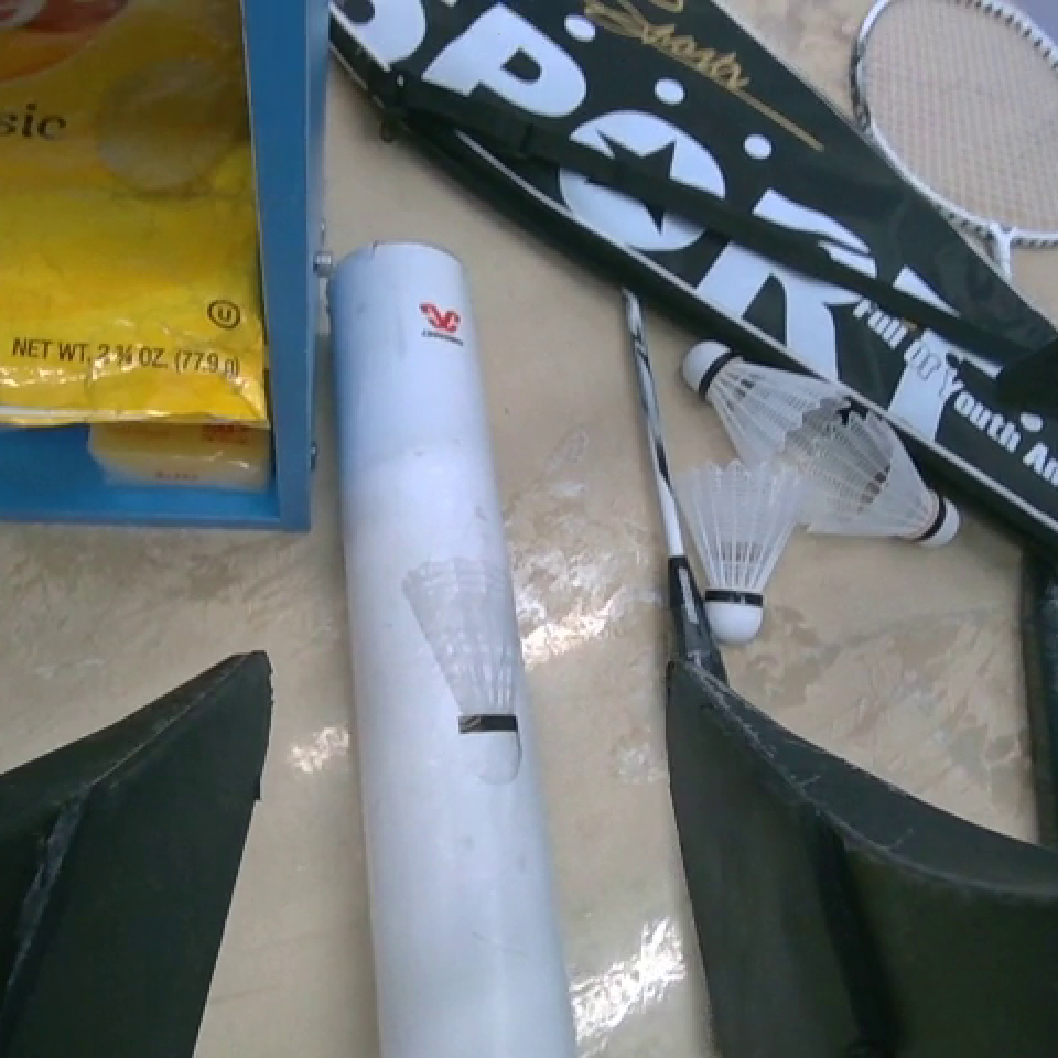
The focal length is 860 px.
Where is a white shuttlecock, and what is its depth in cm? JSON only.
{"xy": [461, 596], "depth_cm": 31.8}
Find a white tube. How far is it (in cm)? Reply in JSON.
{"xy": [466, 935], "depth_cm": 27.6}
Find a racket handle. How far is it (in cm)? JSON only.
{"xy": [1054, 640], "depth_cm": 42.0}
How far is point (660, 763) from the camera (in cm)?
37.5
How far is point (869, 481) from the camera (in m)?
0.407
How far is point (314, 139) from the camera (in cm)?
21.3
